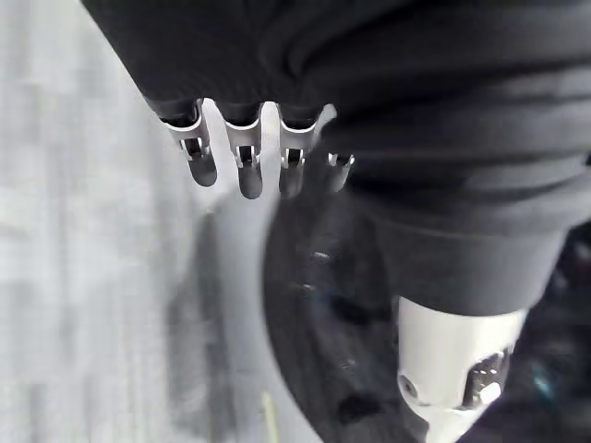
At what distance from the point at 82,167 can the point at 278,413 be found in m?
0.566

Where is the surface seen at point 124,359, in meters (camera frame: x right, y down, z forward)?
(-0.293, 0.210, 0.456)

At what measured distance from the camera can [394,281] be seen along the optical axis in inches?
3.60

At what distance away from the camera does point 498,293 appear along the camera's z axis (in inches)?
2.97

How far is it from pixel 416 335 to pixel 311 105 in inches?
3.19

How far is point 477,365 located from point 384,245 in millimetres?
49

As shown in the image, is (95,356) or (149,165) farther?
(149,165)

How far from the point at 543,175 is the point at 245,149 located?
0.402 feet

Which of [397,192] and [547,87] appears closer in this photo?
[547,87]

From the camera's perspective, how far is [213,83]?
0.071m

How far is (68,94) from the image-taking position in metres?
0.508

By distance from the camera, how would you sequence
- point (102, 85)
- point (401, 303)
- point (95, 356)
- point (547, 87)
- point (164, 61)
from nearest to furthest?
point (547, 87) < point (164, 61) < point (401, 303) < point (95, 356) < point (102, 85)

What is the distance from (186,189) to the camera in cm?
59.9

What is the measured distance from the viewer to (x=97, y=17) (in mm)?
63

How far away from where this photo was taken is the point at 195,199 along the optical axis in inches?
23.81

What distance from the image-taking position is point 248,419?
0.547 metres

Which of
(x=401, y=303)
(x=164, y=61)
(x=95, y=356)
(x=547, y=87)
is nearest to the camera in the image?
(x=547, y=87)

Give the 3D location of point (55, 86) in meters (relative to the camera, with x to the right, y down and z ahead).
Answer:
(-0.448, -0.263, 0.498)

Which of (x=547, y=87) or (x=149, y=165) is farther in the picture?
(x=149, y=165)

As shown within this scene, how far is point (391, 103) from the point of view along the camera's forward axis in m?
0.058

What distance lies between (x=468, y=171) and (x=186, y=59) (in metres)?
0.071

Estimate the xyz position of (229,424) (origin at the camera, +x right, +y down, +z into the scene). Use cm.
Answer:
(-13.8, 36.2, 52.4)

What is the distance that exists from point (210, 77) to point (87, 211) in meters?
0.537
